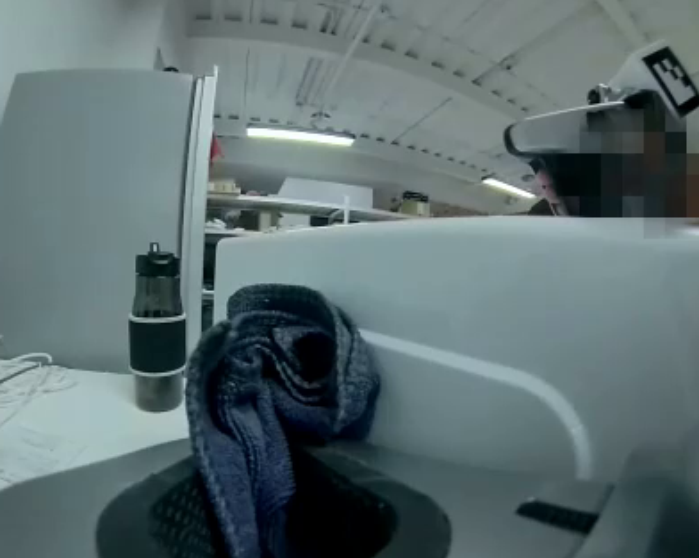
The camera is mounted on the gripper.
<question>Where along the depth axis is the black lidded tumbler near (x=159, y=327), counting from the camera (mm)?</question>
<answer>about 320 millimetres</answer>
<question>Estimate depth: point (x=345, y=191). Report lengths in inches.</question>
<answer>about 153.0 inches</answer>
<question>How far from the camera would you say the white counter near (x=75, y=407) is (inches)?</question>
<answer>about 9.7 inches</answer>
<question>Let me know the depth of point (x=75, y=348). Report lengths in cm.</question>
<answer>about 38.2 centimetres</answer>
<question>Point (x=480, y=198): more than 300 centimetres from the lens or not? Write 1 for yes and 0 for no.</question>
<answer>1</answer>
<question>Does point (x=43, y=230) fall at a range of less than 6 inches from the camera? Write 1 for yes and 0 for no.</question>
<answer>0</answer>
